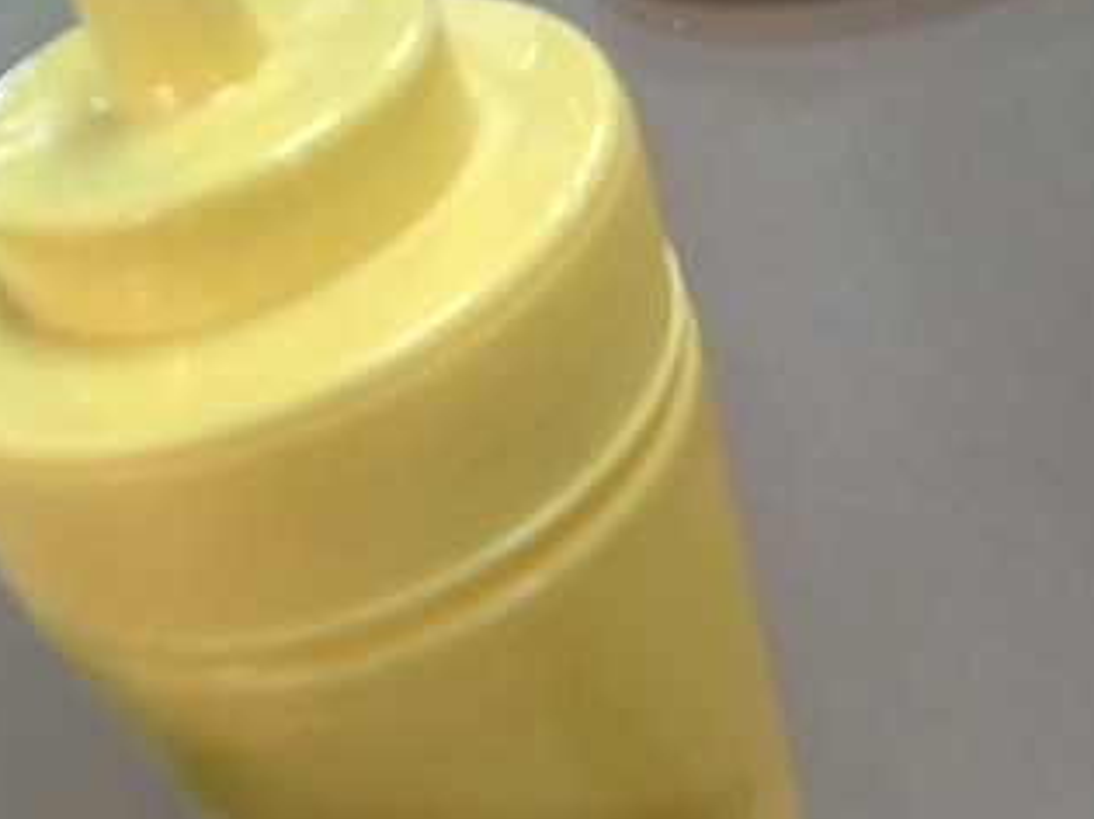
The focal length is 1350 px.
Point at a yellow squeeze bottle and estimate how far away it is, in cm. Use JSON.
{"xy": [286, 334], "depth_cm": 8.9}
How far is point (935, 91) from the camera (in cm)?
38.6
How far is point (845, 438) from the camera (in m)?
0.297
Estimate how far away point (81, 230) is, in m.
0.087
